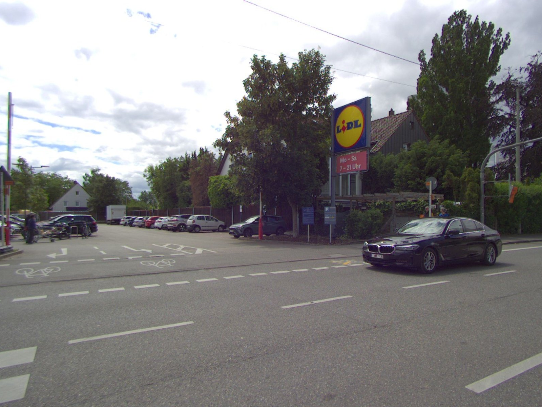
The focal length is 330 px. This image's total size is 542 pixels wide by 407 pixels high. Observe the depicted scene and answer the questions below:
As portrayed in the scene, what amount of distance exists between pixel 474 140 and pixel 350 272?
42830mm

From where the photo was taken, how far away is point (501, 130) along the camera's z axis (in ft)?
145

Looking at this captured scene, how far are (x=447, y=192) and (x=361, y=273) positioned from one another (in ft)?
63.1

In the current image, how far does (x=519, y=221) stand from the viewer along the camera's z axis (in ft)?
81.2

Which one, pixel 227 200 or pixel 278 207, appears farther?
pixel 227 200

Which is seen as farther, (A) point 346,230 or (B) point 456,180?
(B) point 456,180

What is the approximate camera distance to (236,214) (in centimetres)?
3137

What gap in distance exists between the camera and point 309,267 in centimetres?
941

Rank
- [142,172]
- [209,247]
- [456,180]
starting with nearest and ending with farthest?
[209,247] → [456,180] → [142,172]

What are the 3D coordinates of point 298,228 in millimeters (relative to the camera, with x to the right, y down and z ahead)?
(1966, 1716, 24032)

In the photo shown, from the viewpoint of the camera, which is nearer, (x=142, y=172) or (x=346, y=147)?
(x=346, y=147)

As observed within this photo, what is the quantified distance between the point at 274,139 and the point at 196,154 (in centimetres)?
2450

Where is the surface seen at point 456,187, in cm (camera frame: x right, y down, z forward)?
(1286, -109, 2369)

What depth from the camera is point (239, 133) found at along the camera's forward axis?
18.4 meters

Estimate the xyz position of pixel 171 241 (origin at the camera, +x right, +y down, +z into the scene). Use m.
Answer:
(-5.32, 1.97, 17.63)

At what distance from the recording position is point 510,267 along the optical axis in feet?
30.4

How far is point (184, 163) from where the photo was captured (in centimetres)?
4515

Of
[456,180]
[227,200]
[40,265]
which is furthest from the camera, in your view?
[227,200]

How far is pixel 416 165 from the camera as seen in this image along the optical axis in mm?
24546

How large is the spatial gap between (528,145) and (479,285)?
4128 centimetres

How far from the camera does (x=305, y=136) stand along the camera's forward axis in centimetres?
1940

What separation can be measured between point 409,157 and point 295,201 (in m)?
8.98

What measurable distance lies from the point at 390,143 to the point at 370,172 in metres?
5.99
